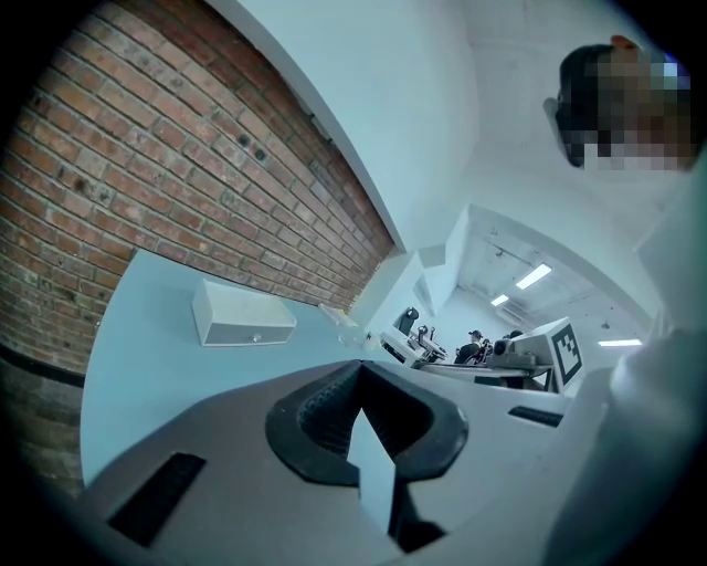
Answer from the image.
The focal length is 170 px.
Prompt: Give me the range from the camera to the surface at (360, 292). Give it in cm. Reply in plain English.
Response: That's 127.7 centimeters.

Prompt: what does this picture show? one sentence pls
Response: A wide fisheye view from a gripper camera, showing a pale table with a white box-like object beside a brick wall, and a bright workspace with people in the background.

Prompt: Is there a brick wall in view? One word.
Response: Yes

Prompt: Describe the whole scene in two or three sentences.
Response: A fisheye view looks past a dark gripper over a pale tabletop with a white box-shaped object on it, next to a red brick wall. A person with a pixelated face is at the upper right. Farther back is a white room with ceiling lights, equipment and at least one person in dark clothing.

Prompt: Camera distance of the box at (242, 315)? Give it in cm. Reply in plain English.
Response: Somewhere near 32.5 centimeters.

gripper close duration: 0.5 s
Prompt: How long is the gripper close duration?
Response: 0.5 s

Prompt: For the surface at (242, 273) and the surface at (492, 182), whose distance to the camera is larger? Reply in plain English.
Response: I'd go with the surface at (492, 182).

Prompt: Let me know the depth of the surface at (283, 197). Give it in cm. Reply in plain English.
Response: It's roughly 55.1 centimeters from the lens.

